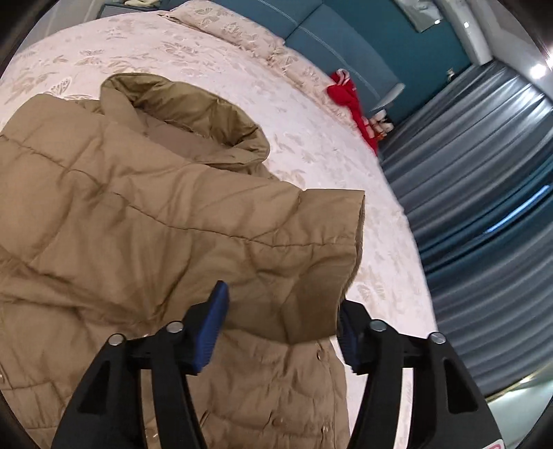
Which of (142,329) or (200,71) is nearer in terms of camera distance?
(142,329)

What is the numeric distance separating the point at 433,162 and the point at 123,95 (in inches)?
73.46

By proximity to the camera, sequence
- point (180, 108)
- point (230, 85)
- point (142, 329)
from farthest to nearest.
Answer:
point (230, 85), point (180, 108), point (142, 329)

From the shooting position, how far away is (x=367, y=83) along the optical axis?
4.128ft

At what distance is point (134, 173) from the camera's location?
151 mm

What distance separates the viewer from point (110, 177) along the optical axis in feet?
0.451

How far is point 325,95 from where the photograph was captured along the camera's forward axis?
1056 millimetres

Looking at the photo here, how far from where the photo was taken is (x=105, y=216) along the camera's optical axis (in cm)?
12.7

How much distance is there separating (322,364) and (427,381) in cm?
21.2

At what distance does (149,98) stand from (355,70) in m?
1.590

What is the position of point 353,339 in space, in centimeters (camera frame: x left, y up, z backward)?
(-2.9, -4.2, -7.2)

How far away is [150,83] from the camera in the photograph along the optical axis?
0.668 ft

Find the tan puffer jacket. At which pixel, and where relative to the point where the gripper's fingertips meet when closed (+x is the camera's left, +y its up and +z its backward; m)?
[121, 207], offset (0.127, 0.055, -0.009)

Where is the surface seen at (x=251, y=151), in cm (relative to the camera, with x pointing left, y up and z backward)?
(3.6, 11.0, -27.9)

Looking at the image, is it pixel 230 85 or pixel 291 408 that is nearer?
pixel 291 408

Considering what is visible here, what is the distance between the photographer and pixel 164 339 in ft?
0.209

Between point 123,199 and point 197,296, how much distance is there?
101 millimetres

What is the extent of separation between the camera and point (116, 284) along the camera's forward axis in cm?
11.8
